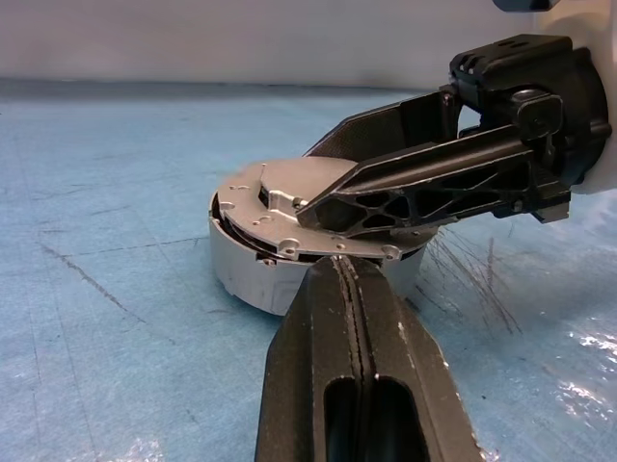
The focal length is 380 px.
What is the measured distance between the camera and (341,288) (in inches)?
3.06

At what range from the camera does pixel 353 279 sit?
3.17 inches

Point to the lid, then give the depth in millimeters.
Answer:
(289, 198), 142 millimeters

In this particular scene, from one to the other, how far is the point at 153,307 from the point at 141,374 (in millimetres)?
32

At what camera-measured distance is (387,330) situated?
0.220 ft

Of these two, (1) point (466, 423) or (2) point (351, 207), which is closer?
(1) point (466, 423)

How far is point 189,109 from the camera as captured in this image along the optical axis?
0.42 meters

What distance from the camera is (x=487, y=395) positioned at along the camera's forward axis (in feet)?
0.44

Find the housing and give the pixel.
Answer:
(255,269)

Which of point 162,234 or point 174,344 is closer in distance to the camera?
point 174,344

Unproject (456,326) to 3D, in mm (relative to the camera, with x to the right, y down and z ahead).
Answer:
(62, 40, 161)

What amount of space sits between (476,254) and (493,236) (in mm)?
30

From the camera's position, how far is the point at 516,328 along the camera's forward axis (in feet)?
0.55

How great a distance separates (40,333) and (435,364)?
0.13 m

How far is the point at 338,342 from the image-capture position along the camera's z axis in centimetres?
6.4

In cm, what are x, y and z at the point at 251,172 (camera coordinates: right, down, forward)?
(-2.7, -2.8, 17.4)

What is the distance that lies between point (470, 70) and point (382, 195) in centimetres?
5.9

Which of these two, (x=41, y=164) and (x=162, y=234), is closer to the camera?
(x=162, y=234)

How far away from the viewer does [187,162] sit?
28.4 cm
